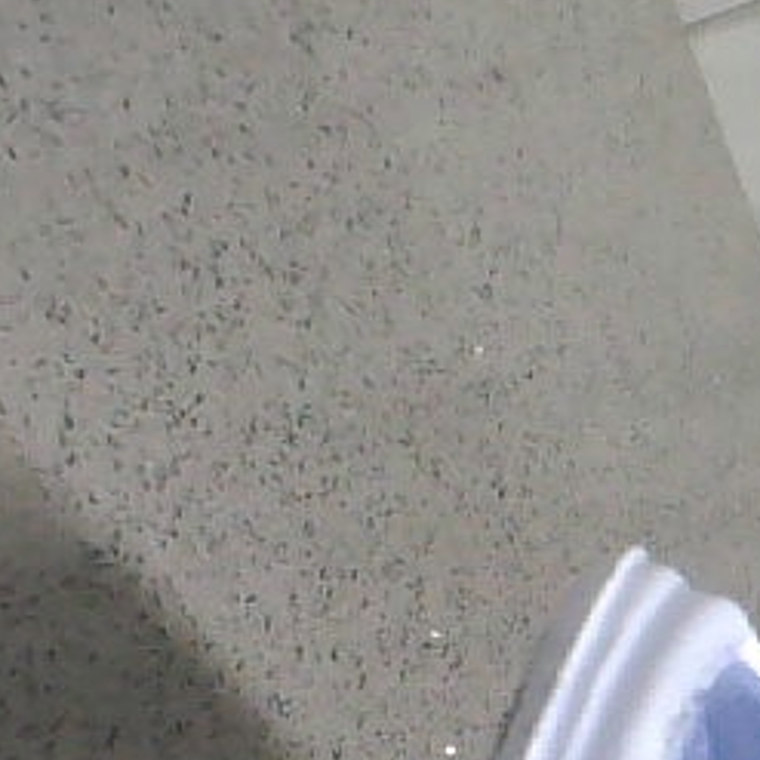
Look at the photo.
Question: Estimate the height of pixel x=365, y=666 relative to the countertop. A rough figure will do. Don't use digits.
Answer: zero centimetres

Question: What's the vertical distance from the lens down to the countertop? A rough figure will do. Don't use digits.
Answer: eighteen centimetres

